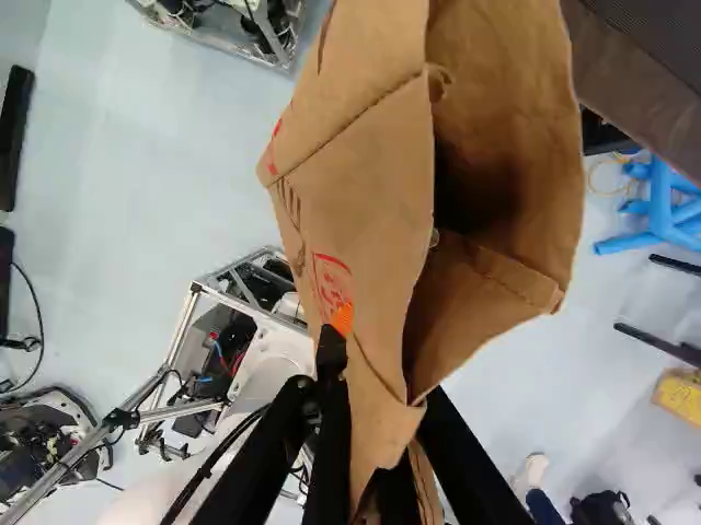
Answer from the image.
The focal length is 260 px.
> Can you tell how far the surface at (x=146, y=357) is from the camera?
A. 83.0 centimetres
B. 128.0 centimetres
B
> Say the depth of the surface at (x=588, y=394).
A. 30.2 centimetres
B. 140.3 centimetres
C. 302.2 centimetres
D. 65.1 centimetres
B
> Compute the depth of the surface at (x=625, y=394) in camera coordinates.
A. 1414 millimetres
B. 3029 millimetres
A
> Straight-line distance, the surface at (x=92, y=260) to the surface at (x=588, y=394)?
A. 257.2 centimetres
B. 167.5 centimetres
A
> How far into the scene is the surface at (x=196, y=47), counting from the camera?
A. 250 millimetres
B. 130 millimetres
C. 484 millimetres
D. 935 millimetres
D
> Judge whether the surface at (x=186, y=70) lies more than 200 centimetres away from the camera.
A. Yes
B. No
B
